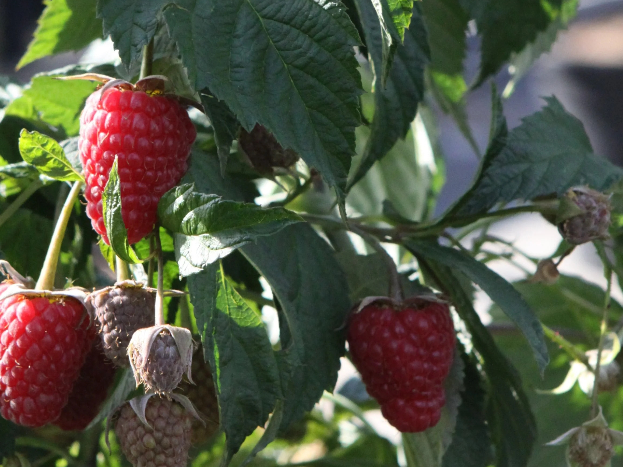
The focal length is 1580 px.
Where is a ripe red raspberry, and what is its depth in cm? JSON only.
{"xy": [136, 150], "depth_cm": 26.5}
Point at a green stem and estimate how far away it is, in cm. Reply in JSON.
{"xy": [57, 239], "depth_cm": 28.4}
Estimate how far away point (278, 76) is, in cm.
27.2
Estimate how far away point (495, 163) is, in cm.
31.5
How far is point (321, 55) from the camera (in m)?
0.272
